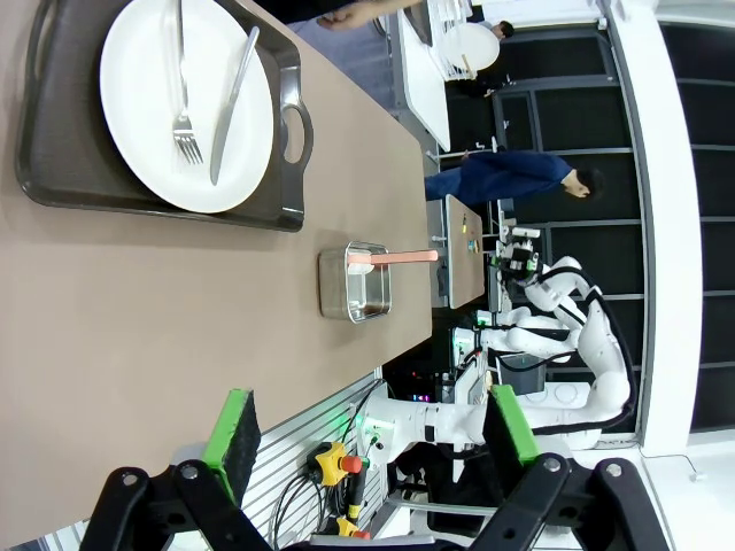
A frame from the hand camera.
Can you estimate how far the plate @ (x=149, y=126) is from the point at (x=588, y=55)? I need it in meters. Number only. 5.07
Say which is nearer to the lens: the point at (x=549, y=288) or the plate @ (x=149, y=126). plate @ (x=149, y=126)
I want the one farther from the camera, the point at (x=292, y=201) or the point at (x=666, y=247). point at (x=666, y=247)
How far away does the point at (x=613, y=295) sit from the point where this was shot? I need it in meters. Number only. 3.97
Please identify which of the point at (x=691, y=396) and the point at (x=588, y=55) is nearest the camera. point at (x=691, y=396)
